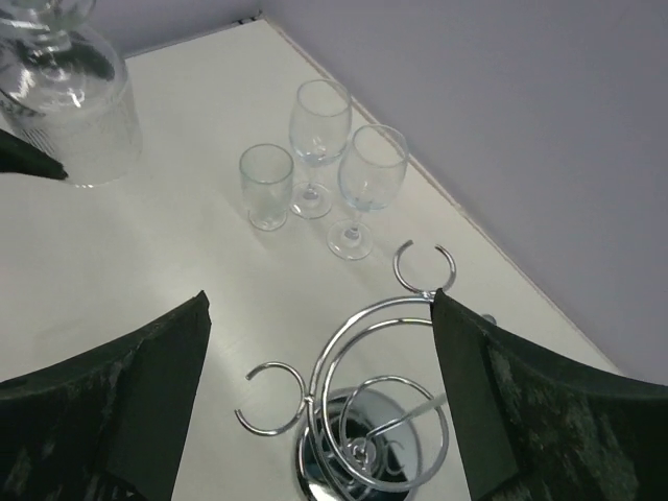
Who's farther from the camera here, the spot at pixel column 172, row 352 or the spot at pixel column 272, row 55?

spot at pixel column 272, row 55

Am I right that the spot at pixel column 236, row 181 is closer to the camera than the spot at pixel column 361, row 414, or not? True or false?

false

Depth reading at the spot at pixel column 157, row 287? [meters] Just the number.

0.531

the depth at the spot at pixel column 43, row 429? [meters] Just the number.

0.066

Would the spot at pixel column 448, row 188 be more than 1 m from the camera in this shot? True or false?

false

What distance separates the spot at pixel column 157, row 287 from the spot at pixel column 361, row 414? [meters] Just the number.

0.304

